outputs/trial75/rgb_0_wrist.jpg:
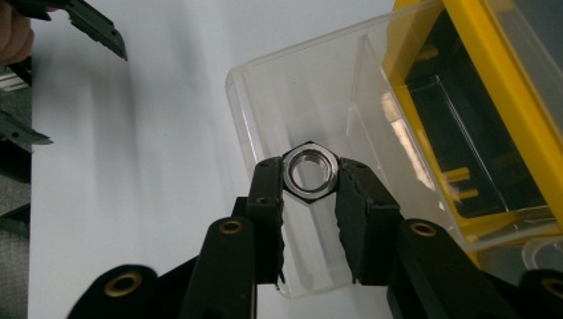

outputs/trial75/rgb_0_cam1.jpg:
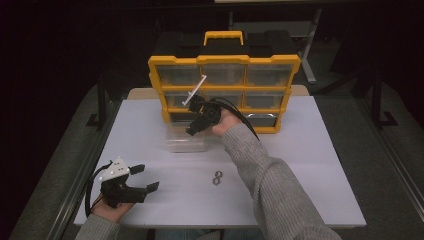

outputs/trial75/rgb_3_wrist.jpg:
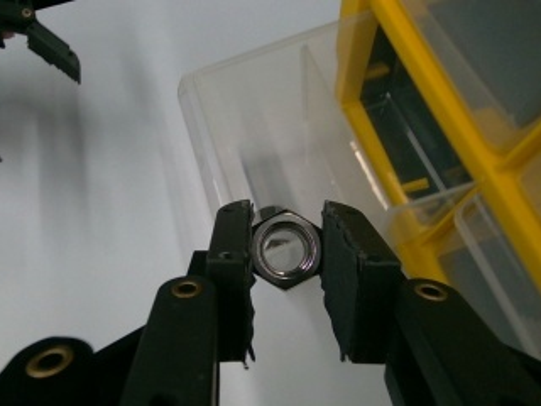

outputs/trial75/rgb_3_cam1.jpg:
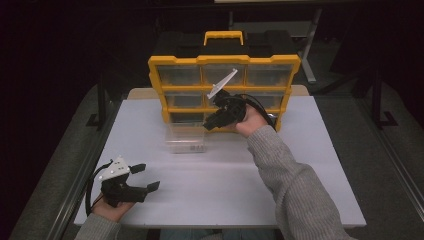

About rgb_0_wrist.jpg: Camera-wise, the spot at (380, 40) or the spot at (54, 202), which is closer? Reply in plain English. The spot at (380, 40) is closer.
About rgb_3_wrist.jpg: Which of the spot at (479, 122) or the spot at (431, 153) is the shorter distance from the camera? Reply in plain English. The closer one is the spot at (479, 122).
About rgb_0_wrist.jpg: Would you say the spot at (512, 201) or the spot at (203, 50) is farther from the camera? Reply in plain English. The spot at (203, 50) sits farther back.
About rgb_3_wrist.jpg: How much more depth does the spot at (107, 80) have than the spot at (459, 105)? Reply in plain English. Estimated 0.177 m.
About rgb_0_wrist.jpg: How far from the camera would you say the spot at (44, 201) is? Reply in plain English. It's about 0.252 m away.
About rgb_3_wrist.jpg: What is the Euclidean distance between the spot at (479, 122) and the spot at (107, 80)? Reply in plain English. Straight line: 0.319 m.
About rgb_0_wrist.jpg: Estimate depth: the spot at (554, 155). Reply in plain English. Approximately 0.106 m.
